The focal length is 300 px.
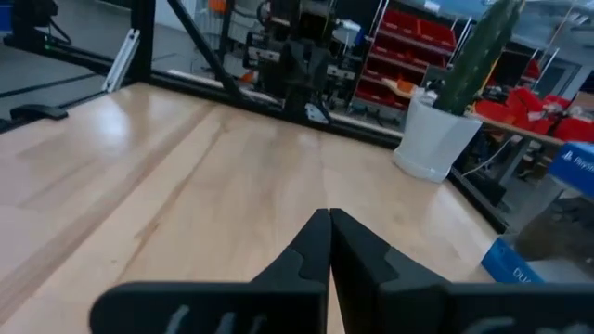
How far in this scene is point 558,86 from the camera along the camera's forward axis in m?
4.416

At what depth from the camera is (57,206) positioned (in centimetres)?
28.6

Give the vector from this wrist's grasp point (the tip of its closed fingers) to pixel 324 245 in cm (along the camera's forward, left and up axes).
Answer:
(-3.5, 0.4, -0.1)

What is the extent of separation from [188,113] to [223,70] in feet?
0.464

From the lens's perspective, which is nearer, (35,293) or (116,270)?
(35,293)

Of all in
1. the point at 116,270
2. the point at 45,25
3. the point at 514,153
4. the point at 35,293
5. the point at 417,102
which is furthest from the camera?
the point at 514,153

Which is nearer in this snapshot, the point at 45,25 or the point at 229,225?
the point at 229,225

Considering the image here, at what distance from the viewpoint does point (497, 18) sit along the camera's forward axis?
0.503 meters

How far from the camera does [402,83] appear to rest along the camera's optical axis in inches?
102.43

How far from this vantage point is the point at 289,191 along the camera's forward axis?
430 millimetres

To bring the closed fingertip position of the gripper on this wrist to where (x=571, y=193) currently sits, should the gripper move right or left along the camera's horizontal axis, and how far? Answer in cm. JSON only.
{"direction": "right", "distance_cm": 27.3}

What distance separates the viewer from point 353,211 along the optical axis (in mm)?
429

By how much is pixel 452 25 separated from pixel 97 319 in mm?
4565

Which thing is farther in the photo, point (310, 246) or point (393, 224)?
point (393, 224)

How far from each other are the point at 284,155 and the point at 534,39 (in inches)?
217.13

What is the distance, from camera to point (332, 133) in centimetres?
71.5

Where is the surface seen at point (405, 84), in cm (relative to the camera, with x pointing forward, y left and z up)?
(255.8, -91.1, 71.5)

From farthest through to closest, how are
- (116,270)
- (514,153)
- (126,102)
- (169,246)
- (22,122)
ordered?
(514,153) → (126,102) → (22,122) → (169,246) → (116,270)

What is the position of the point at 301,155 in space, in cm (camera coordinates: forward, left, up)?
(55.5, -0.5, 2.4)

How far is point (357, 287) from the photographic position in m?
0.070

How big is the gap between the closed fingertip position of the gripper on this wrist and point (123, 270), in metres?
0.217

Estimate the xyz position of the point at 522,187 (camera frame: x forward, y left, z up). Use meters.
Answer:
(3.340, -2.513, -0.218)

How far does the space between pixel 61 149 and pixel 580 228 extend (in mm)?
585

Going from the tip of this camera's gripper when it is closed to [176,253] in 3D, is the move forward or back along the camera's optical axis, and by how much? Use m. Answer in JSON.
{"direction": "forward", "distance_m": 0.167}

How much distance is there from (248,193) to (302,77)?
0.177 metres

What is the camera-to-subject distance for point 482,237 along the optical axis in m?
0.463

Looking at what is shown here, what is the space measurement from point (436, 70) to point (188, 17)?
263.2 centimetres
